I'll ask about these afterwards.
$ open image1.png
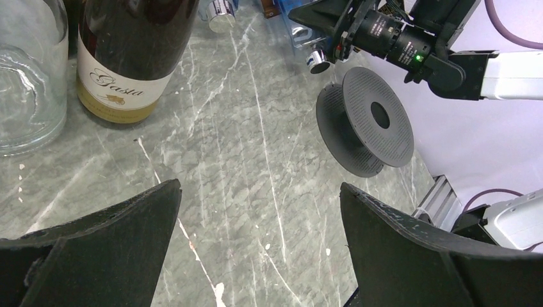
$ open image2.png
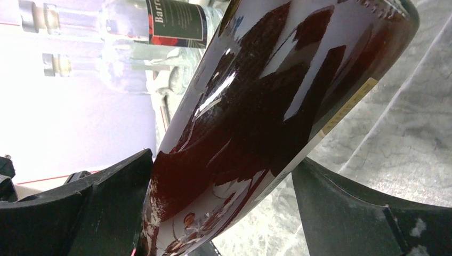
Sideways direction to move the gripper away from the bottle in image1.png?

right

